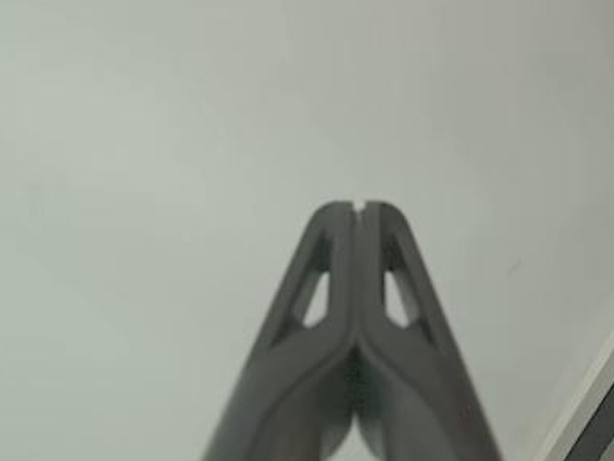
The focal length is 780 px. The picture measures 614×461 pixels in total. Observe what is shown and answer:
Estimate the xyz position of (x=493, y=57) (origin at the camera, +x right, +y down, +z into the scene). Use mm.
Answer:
(142, -134, 577)

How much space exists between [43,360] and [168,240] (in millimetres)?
177

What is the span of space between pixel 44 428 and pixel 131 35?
41.1 centimetres

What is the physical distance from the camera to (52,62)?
1.870ft

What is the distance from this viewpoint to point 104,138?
0.604m

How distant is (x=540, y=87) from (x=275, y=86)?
20.9 centimetres

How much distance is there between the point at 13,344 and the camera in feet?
2.337

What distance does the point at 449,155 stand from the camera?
2.040 feet

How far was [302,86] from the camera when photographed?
1.915 ft

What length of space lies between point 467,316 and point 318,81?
27.3cm

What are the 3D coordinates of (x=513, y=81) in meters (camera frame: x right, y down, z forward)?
(0.160, -0.117, 0.588)

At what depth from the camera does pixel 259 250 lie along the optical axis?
2.182 ft

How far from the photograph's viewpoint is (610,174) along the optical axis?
0.636 meters

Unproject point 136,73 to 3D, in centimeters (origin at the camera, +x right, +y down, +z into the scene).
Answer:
(-12.9, -11.8, 57.6)

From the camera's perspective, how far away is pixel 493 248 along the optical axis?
67.3 cm

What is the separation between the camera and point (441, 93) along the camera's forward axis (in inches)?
23.30

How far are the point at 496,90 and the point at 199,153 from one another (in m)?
0.240
